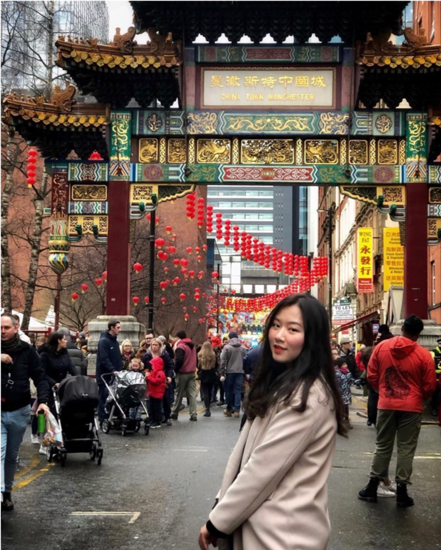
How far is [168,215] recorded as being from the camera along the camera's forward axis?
67500mm

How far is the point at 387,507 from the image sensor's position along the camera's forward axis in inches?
352

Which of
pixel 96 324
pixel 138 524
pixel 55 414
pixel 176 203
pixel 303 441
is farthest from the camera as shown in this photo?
pixel 176 203

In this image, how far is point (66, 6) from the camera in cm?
3331

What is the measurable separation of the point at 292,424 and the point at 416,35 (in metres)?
17.9

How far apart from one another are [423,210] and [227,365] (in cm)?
572

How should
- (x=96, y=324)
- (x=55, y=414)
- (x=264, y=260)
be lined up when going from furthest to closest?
(x=264, y=260), (x=96, y=324), (x=55, y=414)

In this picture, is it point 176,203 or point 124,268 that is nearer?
point 124,268

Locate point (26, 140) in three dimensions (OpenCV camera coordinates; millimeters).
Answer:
(-4684, -3234, 20953)

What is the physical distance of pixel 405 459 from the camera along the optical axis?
29.6 ft

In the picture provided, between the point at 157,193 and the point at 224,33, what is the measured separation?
4075 millimetres

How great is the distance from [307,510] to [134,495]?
248 inches

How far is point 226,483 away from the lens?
364 centimetres

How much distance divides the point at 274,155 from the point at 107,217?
4.16 meters

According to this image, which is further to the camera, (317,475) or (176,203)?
(176,203)

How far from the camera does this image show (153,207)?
20312mm

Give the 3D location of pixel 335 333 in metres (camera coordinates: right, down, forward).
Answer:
(5.70, 2.92, 42.97)

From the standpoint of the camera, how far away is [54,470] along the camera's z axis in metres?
11.1

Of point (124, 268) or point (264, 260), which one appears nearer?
point (124, 268)

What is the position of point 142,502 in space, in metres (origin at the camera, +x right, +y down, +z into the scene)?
(-0.81, 2.37, 9.03)

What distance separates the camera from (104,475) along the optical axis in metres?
10.8

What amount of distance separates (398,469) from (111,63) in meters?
13.2

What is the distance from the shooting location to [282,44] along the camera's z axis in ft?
66.7
